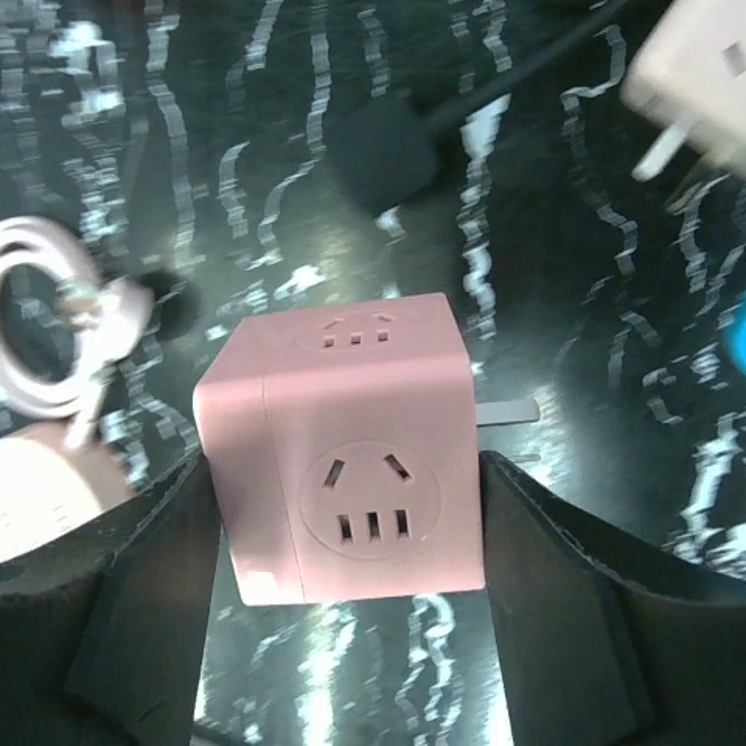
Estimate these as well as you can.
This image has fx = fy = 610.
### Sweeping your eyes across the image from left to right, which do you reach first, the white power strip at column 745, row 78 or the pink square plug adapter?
the pink square plug adapter

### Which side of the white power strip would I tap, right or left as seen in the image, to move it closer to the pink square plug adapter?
right

